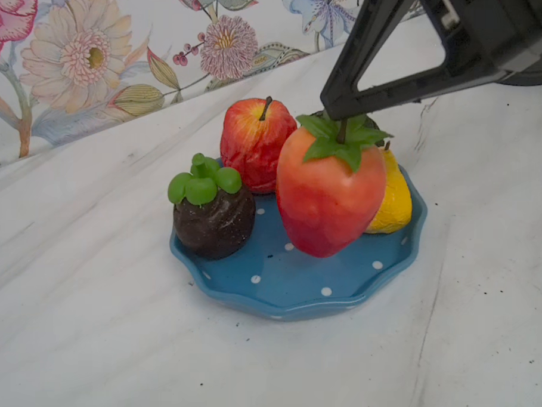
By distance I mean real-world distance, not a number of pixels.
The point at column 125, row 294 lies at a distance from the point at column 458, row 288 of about 23.7 centimetres.
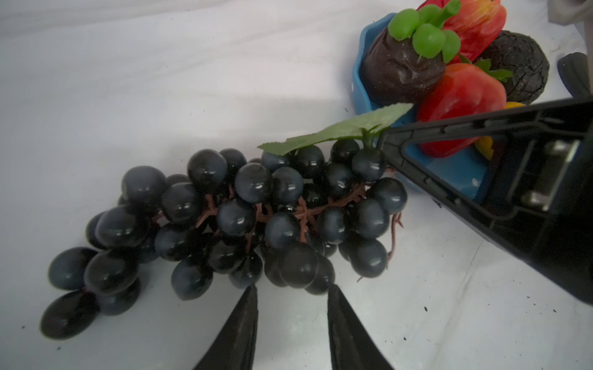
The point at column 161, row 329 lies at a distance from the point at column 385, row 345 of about 13.7 centimetres.
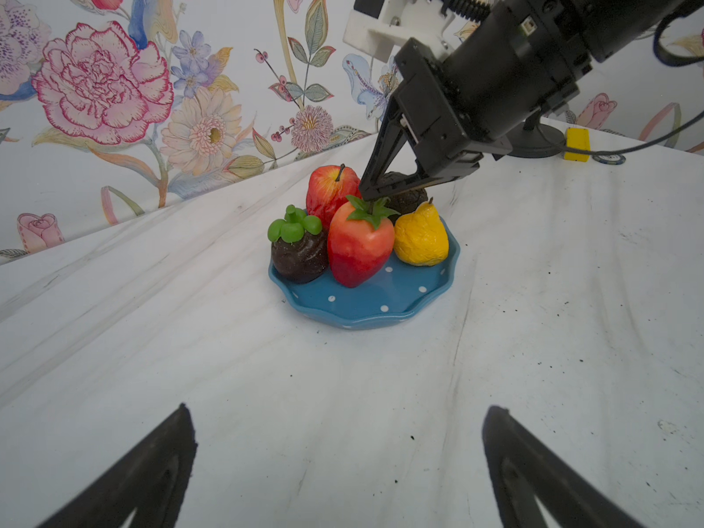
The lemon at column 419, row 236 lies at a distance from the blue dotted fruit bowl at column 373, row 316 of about 8.2 centimetres.
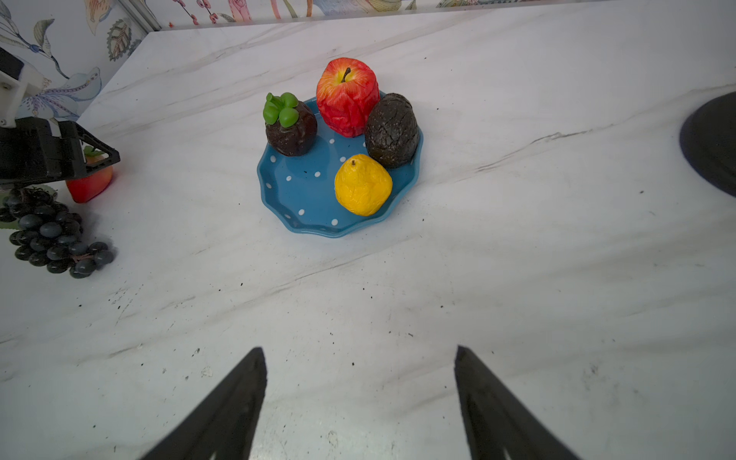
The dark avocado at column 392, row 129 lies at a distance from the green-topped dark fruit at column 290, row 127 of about 11.7 centimetres.
